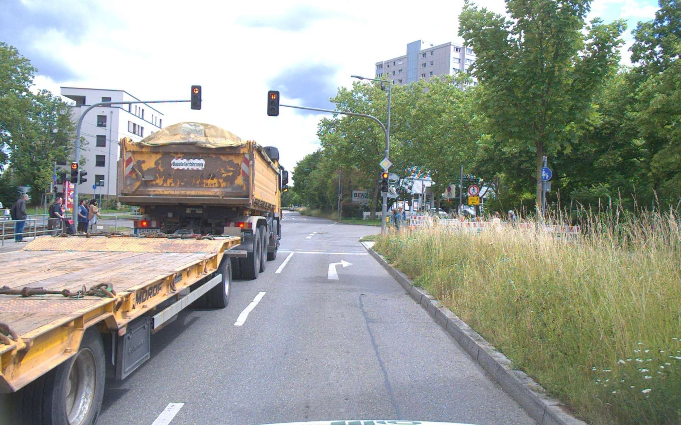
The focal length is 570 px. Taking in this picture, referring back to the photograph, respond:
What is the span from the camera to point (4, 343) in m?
2.51

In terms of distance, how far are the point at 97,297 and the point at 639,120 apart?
19643 millimetres

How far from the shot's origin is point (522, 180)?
36580 millimetres

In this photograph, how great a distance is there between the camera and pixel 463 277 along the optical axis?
892 centimetres

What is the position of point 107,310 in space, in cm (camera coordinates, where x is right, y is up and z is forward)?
(-154, -63, 370)

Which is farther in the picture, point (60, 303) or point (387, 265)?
point (387, 265)

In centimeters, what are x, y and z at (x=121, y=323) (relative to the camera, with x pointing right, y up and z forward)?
(-152, -74, 387)

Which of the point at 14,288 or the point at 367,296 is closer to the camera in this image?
the point at 14,288

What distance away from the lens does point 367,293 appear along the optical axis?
10.8m

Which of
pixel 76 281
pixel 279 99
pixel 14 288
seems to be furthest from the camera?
pixel 279 99

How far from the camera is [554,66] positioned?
11.4 meters

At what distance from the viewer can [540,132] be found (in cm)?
1196

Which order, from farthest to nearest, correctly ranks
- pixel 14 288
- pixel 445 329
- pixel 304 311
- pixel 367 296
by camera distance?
pixel 367 296
pixel 304 311
pixel 445 329
pixel 14 288

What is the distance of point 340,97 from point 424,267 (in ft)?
170

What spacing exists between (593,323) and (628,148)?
26.1 m

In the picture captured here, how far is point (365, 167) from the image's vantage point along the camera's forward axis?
63262mm

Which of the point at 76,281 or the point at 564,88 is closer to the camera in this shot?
the point at 76,281

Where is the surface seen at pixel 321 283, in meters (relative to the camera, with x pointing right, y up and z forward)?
(-0.52, -1.49, 12.00)

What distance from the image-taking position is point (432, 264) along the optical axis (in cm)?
1135

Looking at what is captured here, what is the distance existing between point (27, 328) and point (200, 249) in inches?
187

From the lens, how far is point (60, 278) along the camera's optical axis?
184 inches

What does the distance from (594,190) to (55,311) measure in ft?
87.9

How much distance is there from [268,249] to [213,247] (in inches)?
258
